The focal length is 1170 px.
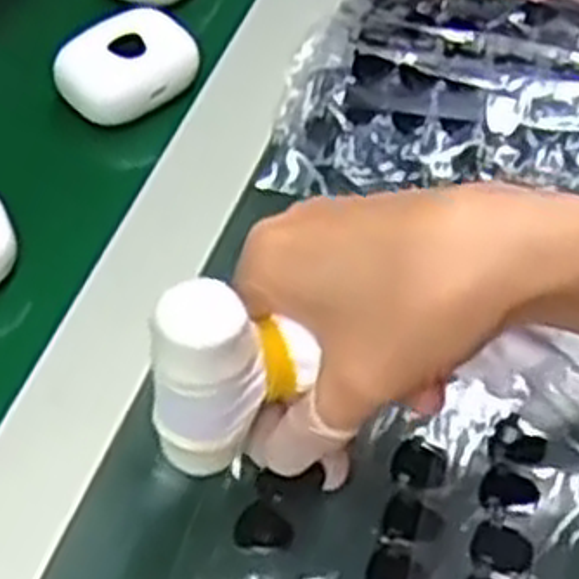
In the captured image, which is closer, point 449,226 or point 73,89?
point 449,226

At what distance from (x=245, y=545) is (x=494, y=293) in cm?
12.2

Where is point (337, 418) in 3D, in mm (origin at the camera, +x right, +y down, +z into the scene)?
(13, 35, 324)

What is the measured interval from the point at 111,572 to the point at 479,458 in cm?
12.2

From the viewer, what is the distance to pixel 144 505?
374mm

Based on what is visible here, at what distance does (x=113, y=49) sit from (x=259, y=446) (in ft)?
0.695

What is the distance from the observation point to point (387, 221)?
301 millimetres

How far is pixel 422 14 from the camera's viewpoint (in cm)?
45.1

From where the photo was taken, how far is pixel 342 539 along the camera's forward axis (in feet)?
1.203

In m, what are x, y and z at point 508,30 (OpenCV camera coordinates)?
(0.083, -0.098, 0.445)

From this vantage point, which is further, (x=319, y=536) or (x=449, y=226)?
(x=319, y=536)

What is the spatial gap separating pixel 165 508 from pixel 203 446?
5.0 cm

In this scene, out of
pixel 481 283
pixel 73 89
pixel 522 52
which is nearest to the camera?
pixel 481 283

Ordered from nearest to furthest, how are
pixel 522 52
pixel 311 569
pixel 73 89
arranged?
pixel 311 569, pixel 522 52, pixel 73 89

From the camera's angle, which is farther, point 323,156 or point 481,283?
point 323,156

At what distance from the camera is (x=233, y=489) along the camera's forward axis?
14.83 inches

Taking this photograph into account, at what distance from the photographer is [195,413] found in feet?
1.080

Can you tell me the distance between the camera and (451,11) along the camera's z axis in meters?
0.449

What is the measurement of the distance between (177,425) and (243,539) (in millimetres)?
55

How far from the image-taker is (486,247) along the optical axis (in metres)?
0.293

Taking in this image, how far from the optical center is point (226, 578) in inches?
14.07

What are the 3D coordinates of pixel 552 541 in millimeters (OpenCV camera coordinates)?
(79, 76, 365)

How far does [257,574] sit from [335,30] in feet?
0.726
